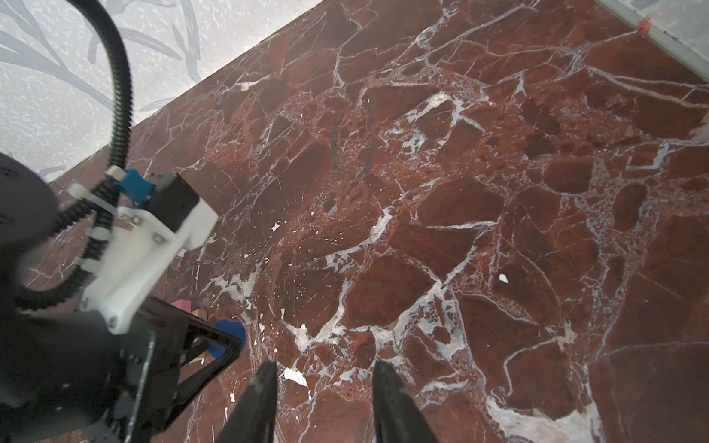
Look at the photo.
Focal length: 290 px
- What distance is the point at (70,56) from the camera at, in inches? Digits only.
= 19
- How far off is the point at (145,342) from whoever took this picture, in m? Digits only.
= 0.14
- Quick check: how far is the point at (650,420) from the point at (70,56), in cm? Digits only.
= 89
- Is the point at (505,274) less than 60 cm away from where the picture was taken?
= yes
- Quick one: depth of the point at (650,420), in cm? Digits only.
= 20
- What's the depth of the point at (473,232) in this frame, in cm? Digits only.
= 28
